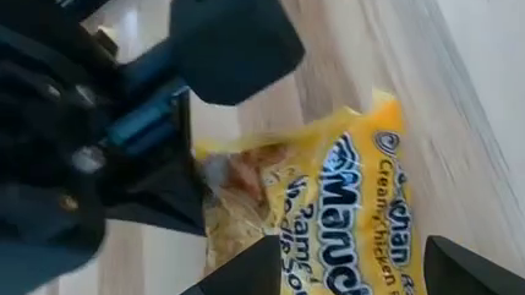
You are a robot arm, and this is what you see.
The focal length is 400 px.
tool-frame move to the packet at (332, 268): Left: 0.006 meters, down: 0.032 meters, forward: 0.042 meters
